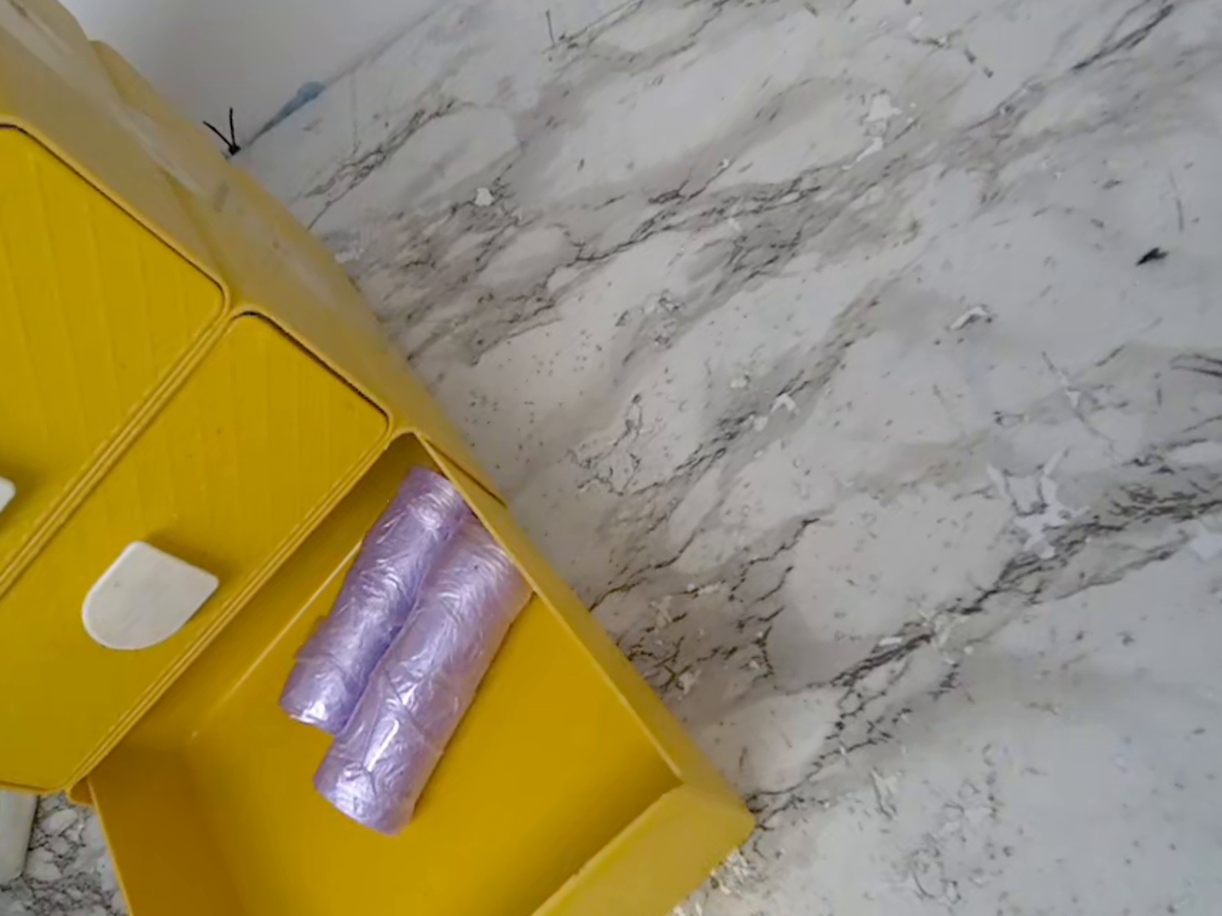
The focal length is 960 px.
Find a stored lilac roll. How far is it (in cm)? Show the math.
Position in the image: (402, 544)
Opposite edges: (301, 721), (446, 479)
Size in pixels = √((446 - 301)² + (721 - 479)²) = 282 px
Actual size ≈ 9.9 cm
Depth = focal length × actual size / size in pixels = 960 × 9.9 / 282 = 33.7 cm
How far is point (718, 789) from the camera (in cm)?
26.7
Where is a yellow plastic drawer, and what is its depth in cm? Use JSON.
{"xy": [259, 438], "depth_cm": 29.3}
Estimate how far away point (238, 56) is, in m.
0.547
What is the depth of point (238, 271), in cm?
27.7
